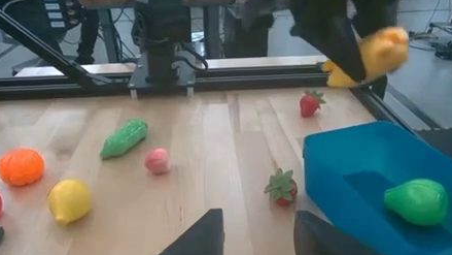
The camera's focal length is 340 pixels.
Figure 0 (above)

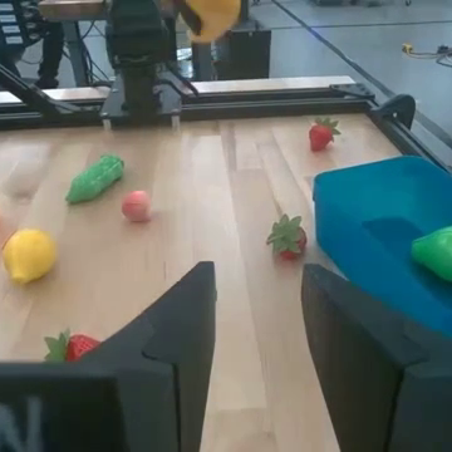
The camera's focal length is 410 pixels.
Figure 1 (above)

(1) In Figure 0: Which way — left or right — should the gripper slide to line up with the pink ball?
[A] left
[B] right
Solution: [A] left
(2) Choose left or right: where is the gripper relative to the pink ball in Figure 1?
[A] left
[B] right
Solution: [B] right
